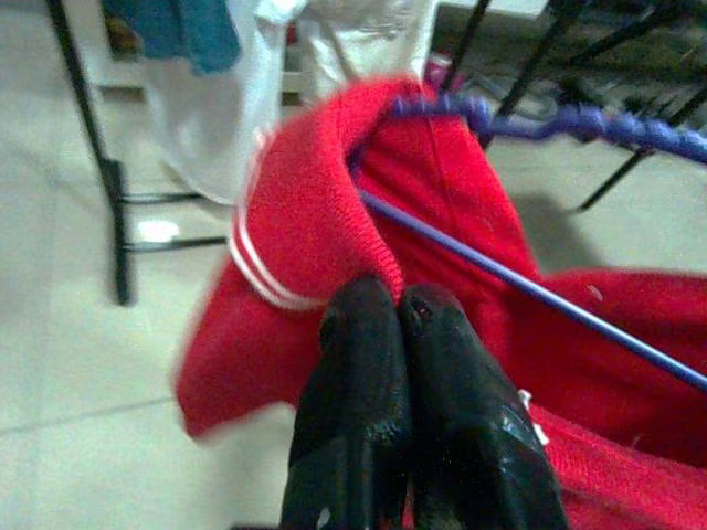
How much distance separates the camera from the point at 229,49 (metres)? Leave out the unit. 0.563
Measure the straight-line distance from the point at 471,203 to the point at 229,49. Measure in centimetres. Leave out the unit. 51.9
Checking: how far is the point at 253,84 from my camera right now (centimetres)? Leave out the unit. 65.1
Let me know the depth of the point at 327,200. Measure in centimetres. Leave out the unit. 10.6
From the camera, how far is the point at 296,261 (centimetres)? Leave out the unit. 11.5
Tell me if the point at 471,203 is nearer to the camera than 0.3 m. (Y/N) Y.
